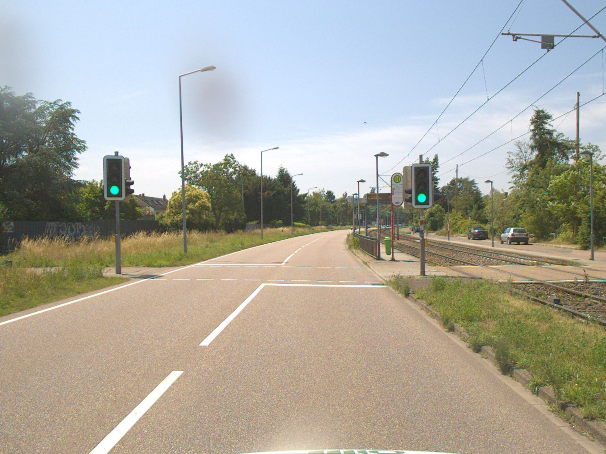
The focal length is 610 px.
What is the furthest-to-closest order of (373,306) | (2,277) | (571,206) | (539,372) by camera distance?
(571,206), (2,277), (373,306), (539,372)

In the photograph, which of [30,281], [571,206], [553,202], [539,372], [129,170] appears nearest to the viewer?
[539,372]

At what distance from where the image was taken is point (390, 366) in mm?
6793

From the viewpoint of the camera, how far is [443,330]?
9.03m

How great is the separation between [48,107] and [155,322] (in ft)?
132

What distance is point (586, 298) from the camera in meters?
14.2

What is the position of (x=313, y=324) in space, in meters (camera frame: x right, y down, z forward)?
(0.16, 1.45, 9.57)

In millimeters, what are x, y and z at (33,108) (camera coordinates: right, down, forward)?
(-18516, -7778, 42704)

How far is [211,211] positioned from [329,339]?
7121 cm

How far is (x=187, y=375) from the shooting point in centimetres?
622

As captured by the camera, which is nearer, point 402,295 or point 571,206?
point 402,295

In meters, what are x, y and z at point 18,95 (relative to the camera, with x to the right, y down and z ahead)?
(-18.53, -8.18, 40.53)

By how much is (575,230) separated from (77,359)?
47143 millimetres

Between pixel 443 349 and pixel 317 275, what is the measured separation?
11.9 m

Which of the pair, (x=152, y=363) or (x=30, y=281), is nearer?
(x=152, y=363)

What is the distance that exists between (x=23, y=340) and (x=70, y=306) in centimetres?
352

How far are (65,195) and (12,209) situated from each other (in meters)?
9.59

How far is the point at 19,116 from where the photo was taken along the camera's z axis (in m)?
40.3

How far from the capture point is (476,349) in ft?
25.1

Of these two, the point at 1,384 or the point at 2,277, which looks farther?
the point at 2,277

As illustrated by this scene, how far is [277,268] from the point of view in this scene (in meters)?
22.1

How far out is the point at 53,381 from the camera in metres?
6.06

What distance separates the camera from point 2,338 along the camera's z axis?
335 inches
